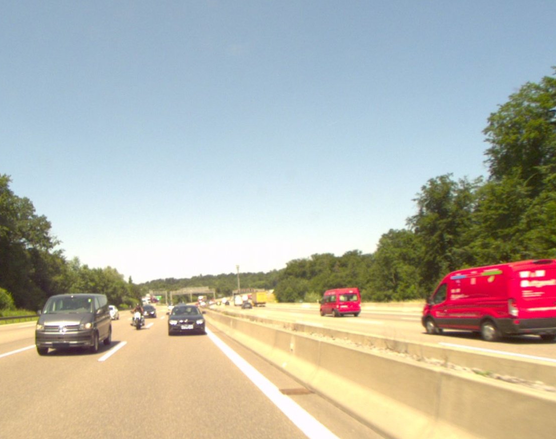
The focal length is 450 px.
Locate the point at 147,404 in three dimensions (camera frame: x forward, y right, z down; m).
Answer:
(6.69, -2.13, 2.95)

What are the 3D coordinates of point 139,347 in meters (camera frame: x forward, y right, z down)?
(15.73, -5.24, 4.67)

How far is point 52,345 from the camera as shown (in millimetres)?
12056

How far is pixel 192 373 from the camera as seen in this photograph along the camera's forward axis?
32.2ft

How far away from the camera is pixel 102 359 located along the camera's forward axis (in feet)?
39.8

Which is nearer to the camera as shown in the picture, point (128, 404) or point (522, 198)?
point (128, 404)

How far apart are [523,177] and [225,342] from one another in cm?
6147

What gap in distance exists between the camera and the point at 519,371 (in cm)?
1053

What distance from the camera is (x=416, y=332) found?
824 inches

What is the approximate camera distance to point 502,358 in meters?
12.7

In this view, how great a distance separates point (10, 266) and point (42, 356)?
6649 cm

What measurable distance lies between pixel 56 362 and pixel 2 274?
66.4 m

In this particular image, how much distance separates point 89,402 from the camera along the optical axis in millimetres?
6774

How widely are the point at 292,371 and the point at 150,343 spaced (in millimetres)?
10034

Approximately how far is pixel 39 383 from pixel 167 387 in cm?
289

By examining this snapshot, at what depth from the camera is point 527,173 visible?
6825 cm

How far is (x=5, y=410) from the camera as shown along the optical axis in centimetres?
607

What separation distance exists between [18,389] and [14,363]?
4.50 m

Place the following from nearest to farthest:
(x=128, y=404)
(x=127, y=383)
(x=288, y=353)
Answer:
(x=128, y=404) → (x=127, y=383) → (x=288, y=353)

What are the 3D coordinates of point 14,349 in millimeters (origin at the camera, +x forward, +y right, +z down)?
(14946, -10014, 4776)

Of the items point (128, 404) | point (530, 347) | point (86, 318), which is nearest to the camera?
point (128, 404)

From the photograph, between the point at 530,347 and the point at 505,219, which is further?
the point at 505,219

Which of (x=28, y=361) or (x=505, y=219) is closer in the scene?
(x=28, y=361)
